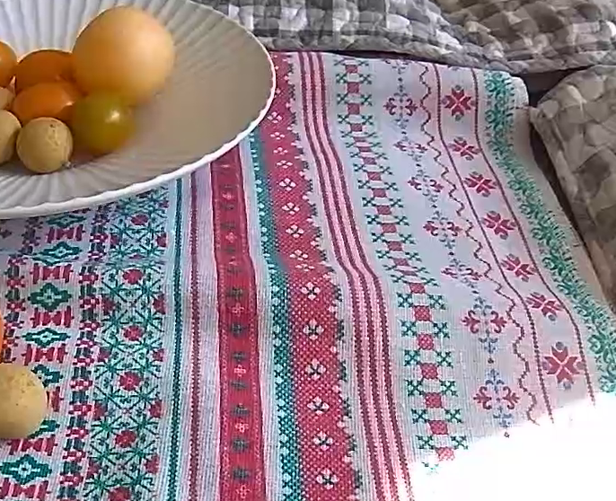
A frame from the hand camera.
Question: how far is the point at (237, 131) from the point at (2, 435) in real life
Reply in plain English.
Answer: They're about 14.6 centimetres apart.

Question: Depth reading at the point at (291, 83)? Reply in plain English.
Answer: 34.0 centimetres.

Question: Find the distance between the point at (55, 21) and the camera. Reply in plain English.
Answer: 34.6 centimetres, roughly.

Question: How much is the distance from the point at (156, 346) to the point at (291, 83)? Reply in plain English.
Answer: They're about 17.2 centimetres apart.

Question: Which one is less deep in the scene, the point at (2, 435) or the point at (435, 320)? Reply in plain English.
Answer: Closer: the point at (2, 435)

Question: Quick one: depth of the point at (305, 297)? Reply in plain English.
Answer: I'd estimate 23.8 centimetres.

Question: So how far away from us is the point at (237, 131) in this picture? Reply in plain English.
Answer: That's 26.2 centimetres.

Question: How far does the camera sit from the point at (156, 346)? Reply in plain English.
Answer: 22.5 centimetres from the camera.

